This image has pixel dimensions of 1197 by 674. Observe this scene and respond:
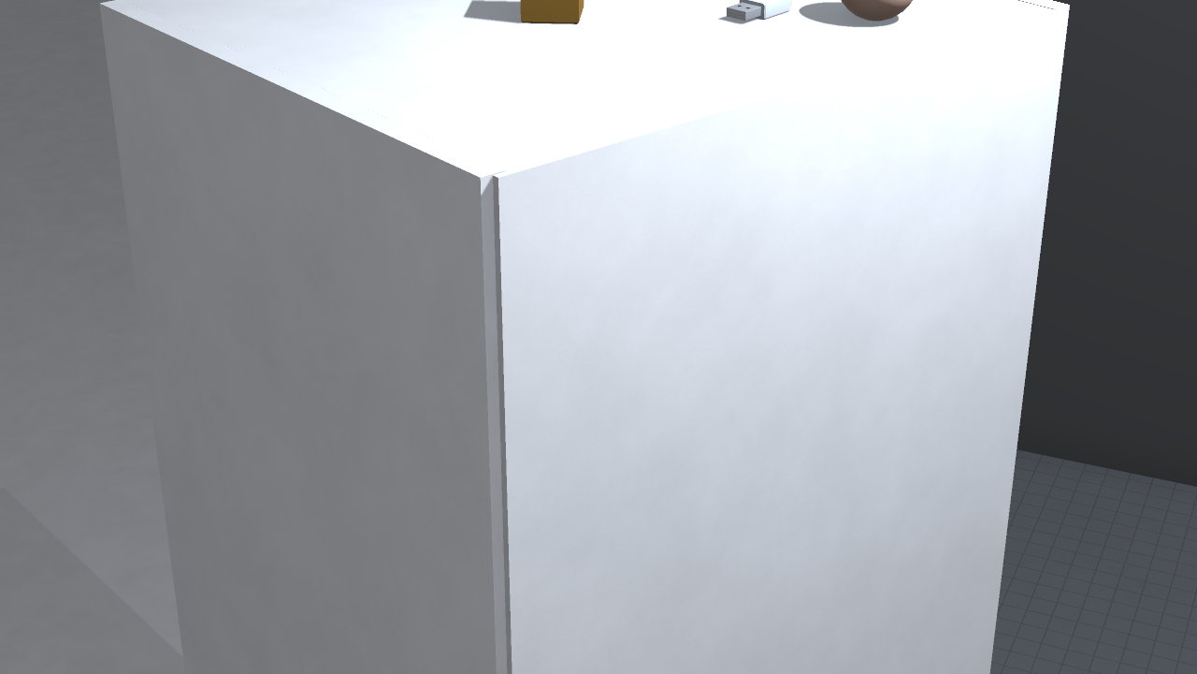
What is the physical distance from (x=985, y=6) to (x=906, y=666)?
0.36 m

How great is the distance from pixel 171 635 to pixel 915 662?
1.78 metres

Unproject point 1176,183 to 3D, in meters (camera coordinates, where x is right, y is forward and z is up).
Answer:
(0.442, 1.351, 0.118)

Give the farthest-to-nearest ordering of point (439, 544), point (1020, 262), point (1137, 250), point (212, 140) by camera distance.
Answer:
1. point (1137, 250)
2. point (1020, 262)
3. point (212, 140)
4. point (439, 544)

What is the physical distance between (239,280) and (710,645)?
11.32 inches

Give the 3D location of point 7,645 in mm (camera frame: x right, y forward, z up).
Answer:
(-849, 2536, -442)

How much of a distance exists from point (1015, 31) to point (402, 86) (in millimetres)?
300

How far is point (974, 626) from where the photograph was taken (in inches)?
40.15

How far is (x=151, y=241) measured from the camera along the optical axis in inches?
36.09

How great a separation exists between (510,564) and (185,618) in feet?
1.19

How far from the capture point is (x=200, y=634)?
3.364 feet

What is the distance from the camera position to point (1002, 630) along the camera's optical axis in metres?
1.27

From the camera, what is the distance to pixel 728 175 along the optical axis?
75.1cm

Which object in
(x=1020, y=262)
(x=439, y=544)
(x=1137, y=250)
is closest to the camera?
(x=439, y=544)

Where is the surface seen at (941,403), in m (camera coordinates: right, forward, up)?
(0.178, 0.918, -0.035)

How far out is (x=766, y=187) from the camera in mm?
769

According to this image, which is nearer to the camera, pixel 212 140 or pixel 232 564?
pixel 212 140

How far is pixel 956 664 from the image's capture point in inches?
40.17

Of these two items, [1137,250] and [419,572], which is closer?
[419,572]

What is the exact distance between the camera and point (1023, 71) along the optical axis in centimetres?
86.5

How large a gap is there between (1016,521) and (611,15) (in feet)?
2.28

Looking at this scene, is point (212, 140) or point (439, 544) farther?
point (212, 140)

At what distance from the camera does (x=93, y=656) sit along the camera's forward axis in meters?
2.51
